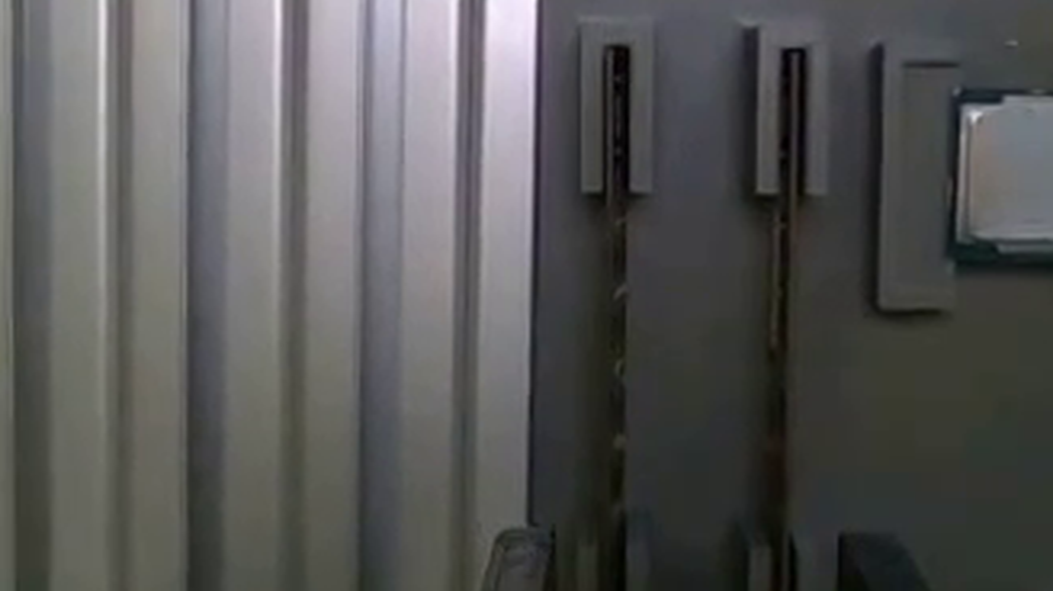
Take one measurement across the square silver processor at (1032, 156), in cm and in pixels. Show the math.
Actual span ≈ 3.3 cm
Endpoints: (1030, 251), (1035, 94)
Span in pixels = √((1035 - 1030)² + (251 - 94)²) = 157 px
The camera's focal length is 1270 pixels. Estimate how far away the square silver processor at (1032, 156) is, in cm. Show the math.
Distance = focal length × actual span / span in pixels = 1270 × 3.3 / 157 = 26.7 cm
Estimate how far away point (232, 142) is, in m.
0.28
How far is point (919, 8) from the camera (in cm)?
27.7
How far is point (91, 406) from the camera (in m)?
0.29
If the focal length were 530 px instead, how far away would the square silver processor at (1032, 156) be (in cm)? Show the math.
Distance = focal length × actual span / span in pixels = 530 × 3.3 / 157 = 11.1 cm
